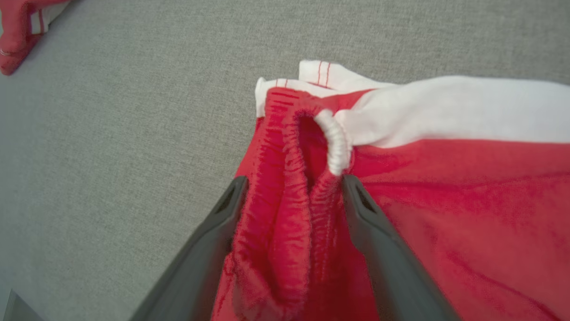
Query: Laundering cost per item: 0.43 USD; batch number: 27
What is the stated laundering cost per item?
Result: The stated laundering cost per item is 0.43 USD.
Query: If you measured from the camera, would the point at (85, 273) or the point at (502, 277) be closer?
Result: point at (502, 277)
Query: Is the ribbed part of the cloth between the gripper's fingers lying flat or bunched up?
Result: Bunched up
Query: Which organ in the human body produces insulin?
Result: The pancreas
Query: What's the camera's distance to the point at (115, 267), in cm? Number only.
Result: 16.7
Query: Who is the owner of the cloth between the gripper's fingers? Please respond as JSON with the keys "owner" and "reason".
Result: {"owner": null, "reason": "The photo does not show who owns the cloth."}
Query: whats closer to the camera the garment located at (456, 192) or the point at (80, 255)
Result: garment located at (456, 192)
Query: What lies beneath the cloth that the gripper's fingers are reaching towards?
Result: A grey, textured surface lies beneath the cloth.
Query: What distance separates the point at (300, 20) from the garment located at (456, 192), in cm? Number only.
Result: 14.3
